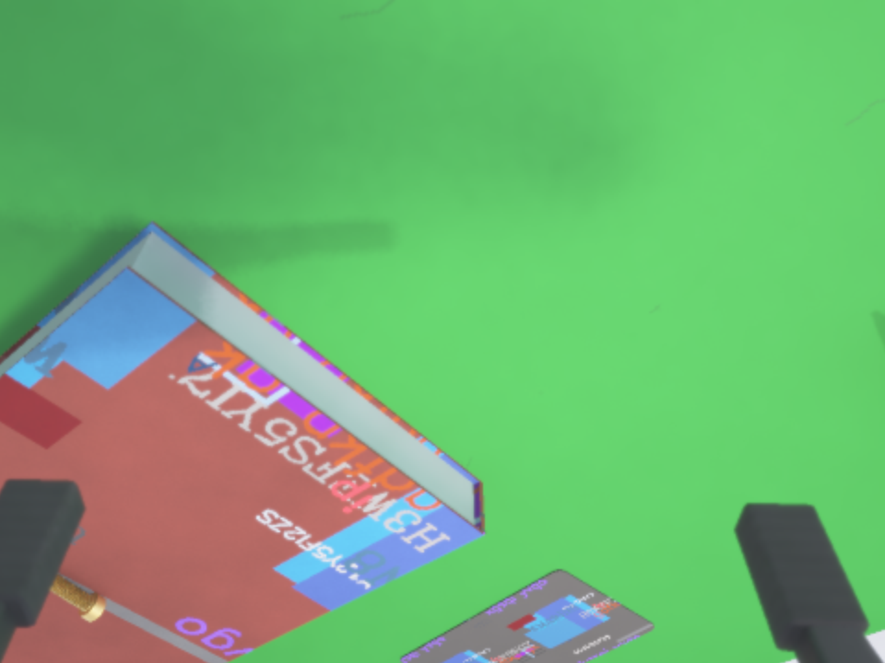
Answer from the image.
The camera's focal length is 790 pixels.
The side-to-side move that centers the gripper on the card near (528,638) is 1.6 inches right.
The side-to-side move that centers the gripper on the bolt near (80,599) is 4.2 inches left.
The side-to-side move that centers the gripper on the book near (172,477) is 2.7 inches left.
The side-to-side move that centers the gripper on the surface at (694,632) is 4.0 inches right.
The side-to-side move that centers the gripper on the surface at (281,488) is 1.5 inches left.
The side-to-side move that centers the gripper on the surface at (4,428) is 4.3 inches left.
